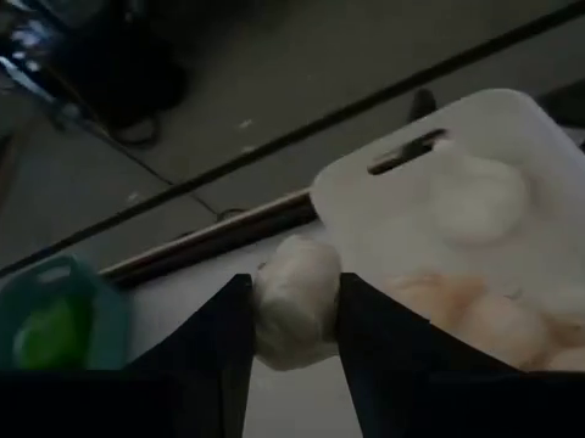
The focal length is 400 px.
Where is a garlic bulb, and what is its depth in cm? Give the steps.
Pixel: (297, 279)
Edge pixels: (292, 367), (299, 236)
Apparent span = √((299 - 292)² + (367 - 236)²) = 131 px
Actual span ≈ 3.4 cm
Depth = focal length · actual span / apparent span = 400 · 3.4 / 131 = 10.4 cm
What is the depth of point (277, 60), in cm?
194.1
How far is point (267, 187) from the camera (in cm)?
154.7
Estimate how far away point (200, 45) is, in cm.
235.4
